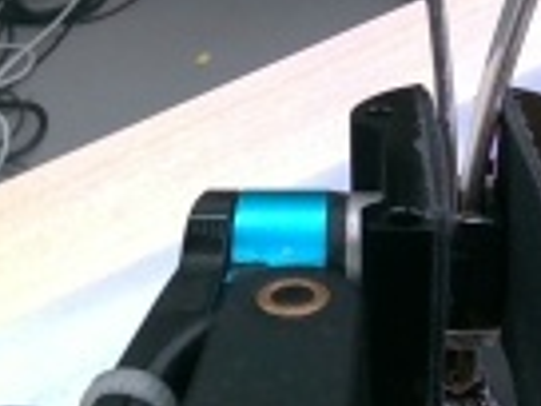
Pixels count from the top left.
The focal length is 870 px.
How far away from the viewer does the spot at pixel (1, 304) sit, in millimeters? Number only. 331
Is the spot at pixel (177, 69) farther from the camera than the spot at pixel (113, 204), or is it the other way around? spot at pixel (177, 69)
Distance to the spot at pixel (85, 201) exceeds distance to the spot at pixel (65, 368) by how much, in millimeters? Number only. 68
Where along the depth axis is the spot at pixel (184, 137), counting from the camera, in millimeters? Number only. 365
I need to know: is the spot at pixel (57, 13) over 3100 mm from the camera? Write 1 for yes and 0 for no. 0
